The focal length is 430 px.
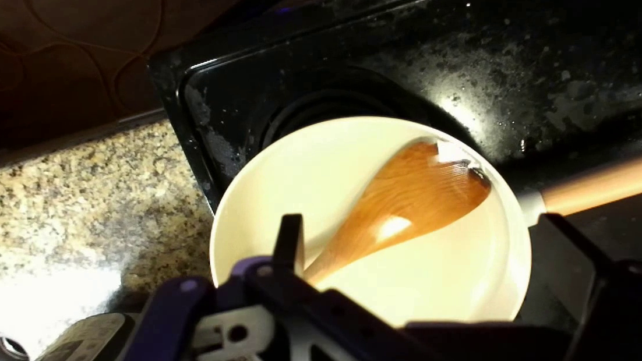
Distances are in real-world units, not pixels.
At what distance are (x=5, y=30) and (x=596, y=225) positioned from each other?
1.64m

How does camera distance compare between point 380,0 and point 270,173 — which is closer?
point 380,0

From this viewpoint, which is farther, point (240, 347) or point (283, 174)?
point (283, 174)

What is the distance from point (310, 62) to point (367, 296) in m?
0.25

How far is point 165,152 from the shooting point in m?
0.50

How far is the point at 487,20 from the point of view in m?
0.36

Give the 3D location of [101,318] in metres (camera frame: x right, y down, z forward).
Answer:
(-0.261, 0.164, 0.519)

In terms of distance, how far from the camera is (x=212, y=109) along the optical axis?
416 mm

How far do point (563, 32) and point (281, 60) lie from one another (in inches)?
9.61

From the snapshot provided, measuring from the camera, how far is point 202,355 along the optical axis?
4.15 inches

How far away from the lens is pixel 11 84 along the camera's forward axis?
142.8 cm

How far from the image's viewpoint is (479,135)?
0.40 metres

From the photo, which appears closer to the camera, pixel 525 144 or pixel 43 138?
pixel 525 144

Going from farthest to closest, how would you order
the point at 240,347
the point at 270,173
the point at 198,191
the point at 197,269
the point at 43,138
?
the point at 43,138
the point at 197,269
the point at 198,191
the point at 270,173
the point at 240,347

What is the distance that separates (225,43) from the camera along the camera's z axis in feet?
1.27

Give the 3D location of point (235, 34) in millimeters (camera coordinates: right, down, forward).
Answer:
(-75, -128, 384)

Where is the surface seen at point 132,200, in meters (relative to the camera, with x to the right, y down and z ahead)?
(-0.227, 0.025, 0.528)

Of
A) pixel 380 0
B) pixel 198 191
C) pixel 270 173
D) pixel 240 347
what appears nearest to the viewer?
pixel 240 347

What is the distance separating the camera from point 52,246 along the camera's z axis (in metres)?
0.57

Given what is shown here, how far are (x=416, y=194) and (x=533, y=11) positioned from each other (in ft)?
0.60

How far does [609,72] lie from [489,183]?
141 millimetres

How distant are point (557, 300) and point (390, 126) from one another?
0.954ft

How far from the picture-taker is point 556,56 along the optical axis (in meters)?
0.36
